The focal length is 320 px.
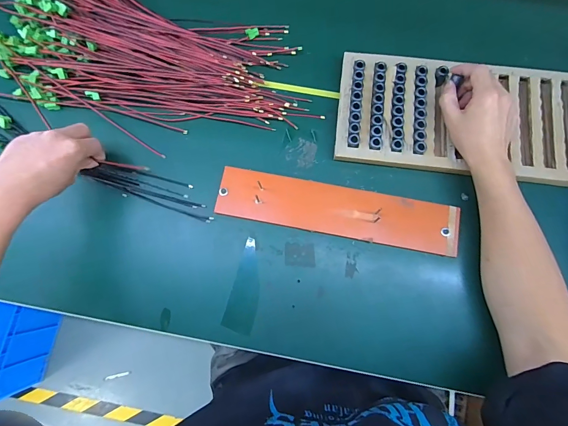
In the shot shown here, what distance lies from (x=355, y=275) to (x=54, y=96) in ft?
1.732

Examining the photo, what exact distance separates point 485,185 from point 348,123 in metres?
0.201

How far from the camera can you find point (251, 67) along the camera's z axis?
19.81 inches

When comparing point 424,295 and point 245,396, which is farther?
point 424,295

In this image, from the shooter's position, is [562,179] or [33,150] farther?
[562,179]

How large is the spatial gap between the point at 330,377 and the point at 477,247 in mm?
264

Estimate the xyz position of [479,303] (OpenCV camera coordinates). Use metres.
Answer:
(0.262, 0.121, 0.419)

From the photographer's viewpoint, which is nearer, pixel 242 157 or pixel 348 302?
pixel 348 302

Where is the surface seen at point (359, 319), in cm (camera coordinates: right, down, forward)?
(10.3, 14.4, 43.1)

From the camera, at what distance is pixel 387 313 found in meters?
0.431

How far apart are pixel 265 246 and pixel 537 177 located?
39.2cm

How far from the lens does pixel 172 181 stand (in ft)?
1.565

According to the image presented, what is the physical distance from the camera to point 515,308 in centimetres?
37.2

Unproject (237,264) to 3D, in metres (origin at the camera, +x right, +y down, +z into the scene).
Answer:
(-0.064, 0.073, 0.450)

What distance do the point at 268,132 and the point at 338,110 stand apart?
0.362 feet

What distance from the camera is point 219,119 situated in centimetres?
48.9

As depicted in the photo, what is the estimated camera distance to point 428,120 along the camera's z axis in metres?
0.451

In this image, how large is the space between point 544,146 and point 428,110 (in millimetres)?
169

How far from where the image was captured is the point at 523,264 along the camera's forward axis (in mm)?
372

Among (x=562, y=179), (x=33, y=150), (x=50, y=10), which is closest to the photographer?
(x=33, y=150)

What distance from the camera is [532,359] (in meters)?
0.350

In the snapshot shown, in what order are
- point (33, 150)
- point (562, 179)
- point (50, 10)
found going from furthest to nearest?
point (50, 10) → point (562, 179) → point (33, 150)

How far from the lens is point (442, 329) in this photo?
1.371 feet
